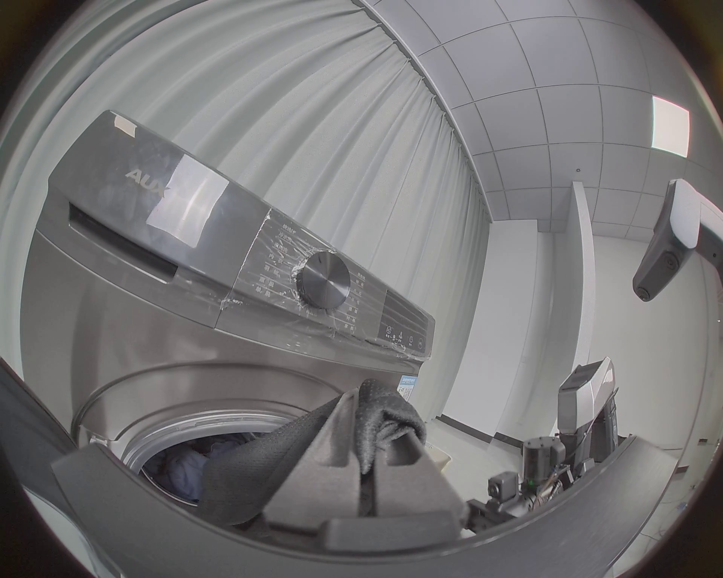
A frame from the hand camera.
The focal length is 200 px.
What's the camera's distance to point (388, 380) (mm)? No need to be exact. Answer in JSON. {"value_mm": 308}
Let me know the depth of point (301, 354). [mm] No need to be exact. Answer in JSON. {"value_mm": 200}
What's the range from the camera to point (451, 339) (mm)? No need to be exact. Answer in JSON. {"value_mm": 1796}
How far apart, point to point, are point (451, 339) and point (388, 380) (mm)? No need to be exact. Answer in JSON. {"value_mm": 1751}
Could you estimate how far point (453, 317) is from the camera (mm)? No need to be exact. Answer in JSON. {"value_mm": 1764}
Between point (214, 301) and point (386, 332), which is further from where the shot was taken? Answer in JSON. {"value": "point (386, 332)"}
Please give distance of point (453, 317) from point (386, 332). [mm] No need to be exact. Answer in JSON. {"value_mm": 1726}
